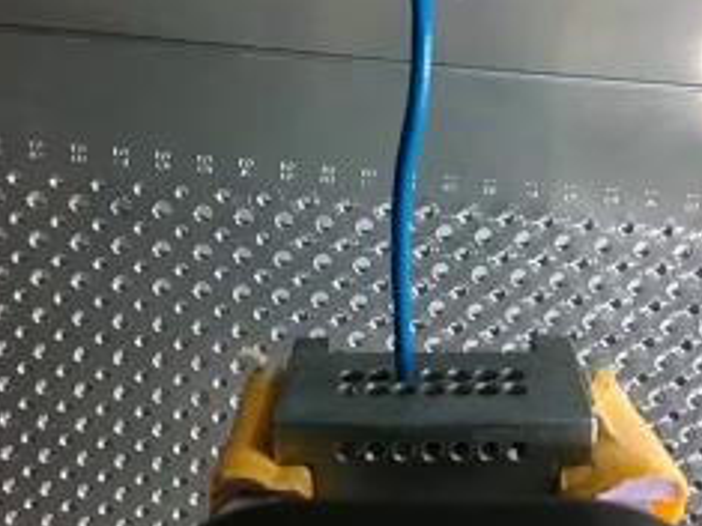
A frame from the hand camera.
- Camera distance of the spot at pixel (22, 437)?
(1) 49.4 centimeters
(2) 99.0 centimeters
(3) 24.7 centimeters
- (1) 49.4 centimeters
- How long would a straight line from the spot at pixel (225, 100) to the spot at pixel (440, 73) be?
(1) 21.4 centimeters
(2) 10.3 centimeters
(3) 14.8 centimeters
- (2) 10.3 centimeters
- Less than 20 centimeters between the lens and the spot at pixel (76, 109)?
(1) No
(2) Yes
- (1) No
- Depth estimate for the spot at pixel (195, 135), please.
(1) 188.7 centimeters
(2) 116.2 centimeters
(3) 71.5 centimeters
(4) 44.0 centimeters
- (4) 44.0 centimeters
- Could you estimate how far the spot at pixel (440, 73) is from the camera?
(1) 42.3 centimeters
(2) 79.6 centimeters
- (1) 42.3 centimeters
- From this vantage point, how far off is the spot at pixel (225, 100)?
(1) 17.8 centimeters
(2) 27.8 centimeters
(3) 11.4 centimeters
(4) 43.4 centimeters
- (4) 43.4 centimeters
